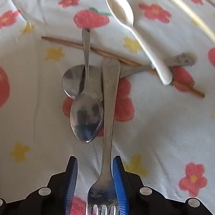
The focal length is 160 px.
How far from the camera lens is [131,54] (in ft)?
0.58

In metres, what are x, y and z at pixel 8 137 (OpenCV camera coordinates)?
(-0.096, 0.027, 0.132)

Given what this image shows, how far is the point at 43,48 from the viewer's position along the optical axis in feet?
0.57

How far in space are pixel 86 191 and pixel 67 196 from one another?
5.6 cm

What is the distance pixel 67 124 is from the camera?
142mm

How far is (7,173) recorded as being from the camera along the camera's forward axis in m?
0.12

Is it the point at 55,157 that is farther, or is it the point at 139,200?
the point at 55,157

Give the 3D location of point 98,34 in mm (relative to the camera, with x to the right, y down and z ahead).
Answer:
(-9, -91, 186)

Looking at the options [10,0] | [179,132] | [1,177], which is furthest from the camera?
[10,0]

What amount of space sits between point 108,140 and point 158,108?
60 millimetres

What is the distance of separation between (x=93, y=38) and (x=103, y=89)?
0.255 feet

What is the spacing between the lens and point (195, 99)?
0.17 metres

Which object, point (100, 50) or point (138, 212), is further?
point (100, 50)

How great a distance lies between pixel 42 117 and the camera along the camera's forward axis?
0.14 metres

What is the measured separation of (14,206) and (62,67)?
0.463 feet

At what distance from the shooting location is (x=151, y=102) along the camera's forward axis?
0.516 feet

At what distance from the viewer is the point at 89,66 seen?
15.9 cm

